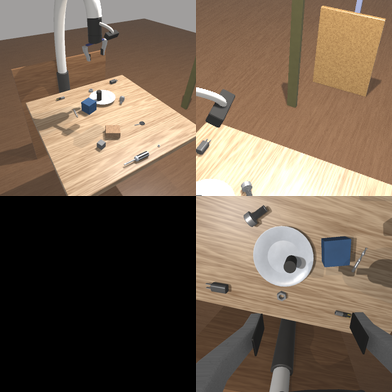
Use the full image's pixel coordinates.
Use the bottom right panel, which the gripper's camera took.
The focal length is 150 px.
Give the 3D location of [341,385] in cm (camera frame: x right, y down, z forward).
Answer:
(19.9, 38.1, 61.6)

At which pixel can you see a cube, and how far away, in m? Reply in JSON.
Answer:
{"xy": [336, 251], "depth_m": 0.336}

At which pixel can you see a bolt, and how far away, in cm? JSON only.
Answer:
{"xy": [254, 216], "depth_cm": 34.8}

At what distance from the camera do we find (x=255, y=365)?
60.8 cm

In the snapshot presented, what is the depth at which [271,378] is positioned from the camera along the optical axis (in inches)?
22.66

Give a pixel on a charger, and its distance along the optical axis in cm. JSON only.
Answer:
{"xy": [218, 287], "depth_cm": 43.5}

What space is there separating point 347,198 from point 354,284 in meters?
0.22

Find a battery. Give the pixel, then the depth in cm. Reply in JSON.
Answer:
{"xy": [342, 314], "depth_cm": 46.6}

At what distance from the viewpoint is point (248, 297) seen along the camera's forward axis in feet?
1.55

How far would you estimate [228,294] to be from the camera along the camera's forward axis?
0.47 meters

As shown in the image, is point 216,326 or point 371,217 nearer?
point 371,217

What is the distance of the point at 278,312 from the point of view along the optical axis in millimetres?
490

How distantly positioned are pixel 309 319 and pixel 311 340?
35.6 cm

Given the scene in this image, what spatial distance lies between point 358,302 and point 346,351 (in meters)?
0.45

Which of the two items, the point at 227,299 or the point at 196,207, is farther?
the point at 227,299

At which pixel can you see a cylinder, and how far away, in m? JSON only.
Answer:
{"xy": [290, 264], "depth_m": 0.350}

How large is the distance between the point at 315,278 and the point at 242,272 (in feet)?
0.69

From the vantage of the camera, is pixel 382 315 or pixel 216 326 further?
pixel 216 326

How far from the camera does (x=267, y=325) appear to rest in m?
0.83

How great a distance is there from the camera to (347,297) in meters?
0.45

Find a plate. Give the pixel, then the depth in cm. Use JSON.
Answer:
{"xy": [277, 253], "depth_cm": 40.0}

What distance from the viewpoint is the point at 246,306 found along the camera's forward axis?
0.49 m

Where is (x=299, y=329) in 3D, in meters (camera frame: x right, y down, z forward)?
(0.030, 0.208, 0.859)
